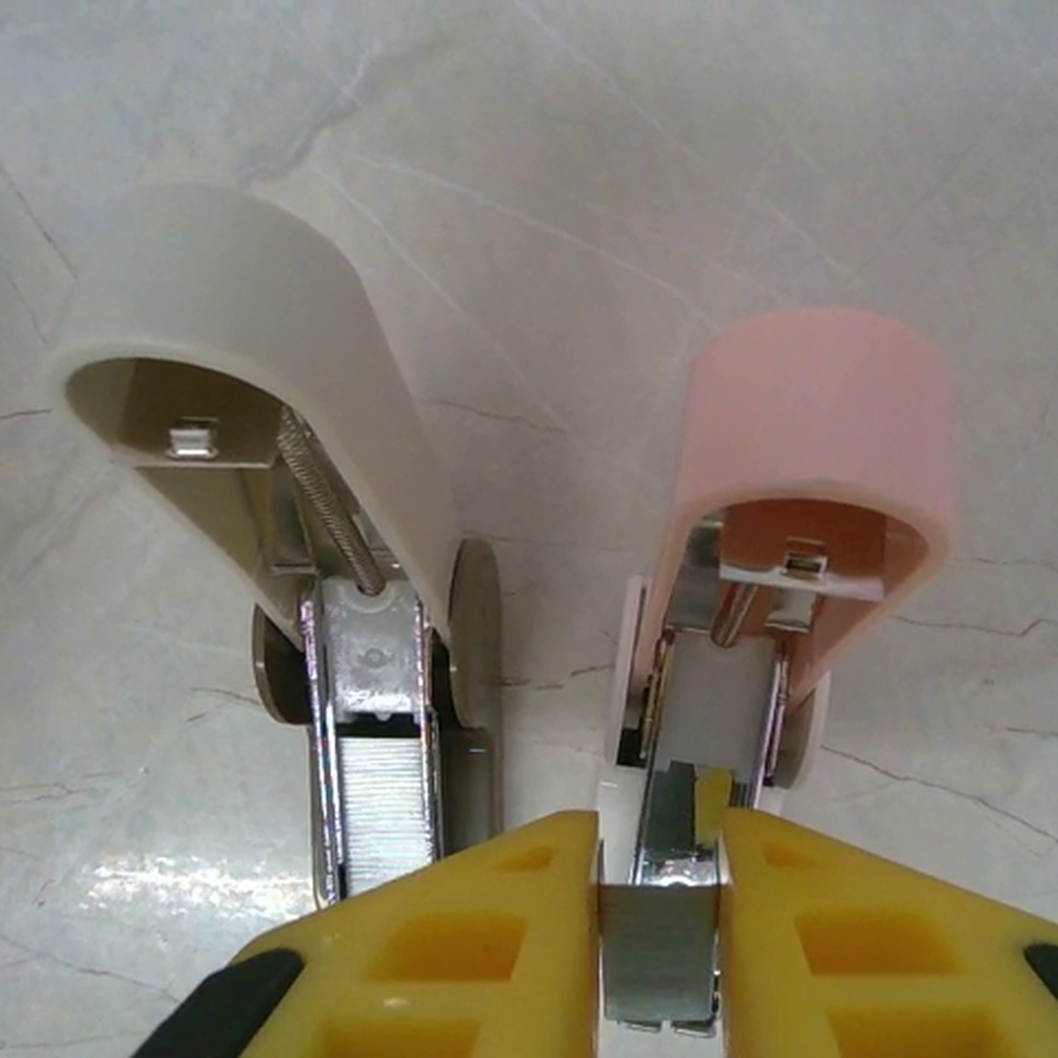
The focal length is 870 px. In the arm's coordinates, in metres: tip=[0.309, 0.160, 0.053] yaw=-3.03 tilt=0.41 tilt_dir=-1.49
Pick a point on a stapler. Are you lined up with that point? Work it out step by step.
Stapler: at (807, 474)
Spot straight below the gripper: (653, 799)
Offset right in the image ≈ 0.010 m
Offset up in the image ≈ 0.040 m
Image right, in the arm's axes = (cos(yaw), sin(yaw)) = (cos(-3.03), sin(-3.03)) = (-0.994, -0.111)
Image up, in the arm's axes = (-sin(yaw), cos(yaw)) = (0.111, -0.994)
Move = offset right · image right + offset up · image up = 0.010 · (-0.994, -0.111) + 0.040 · (0.111, -0.994) = (-0.006, -0.041) m
New position = tip + move = (0.309, 0.160) + (-0.006, -0.041) = (0.303, 0.119) m
Distance to move = √((-0.006)² + (-0.041)²) = 0.041 m
Lined up (within 0.02 m)? 0.041 ≥ 0.02, so no
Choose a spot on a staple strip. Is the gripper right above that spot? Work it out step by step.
Staple strip: at (660, 970)
Spot straight below the gripper: (653, 799)
Offset right in the image ≈ 0.001 m
Offset up in the image ≈ -0.013 m
Image right, in the arm's axes = (cos(yaw), sin(yaw)) = (cos(-3.03), sin(-3.03)) = (-0.994, -0.111)
Image up, in the arm's axes = (-sin(yaw), cos(yaw)) = (0.111, -0.994)
Move = offset right · image right + offset up · image up = 0.001 · (-0.994, -0.111) + (-0.013) · (0.111, -0.994) = (-0.002, 0.013) m
New position = tip + move = (0.309, 0.160) + (-0.002, 0.013) = (0.307, 0.173) m
Distance to move = √((-0.002)² + 0.013²) = 0.013 m
Lined up (within 0.02 m)? 0.013 < 0.02, so yes
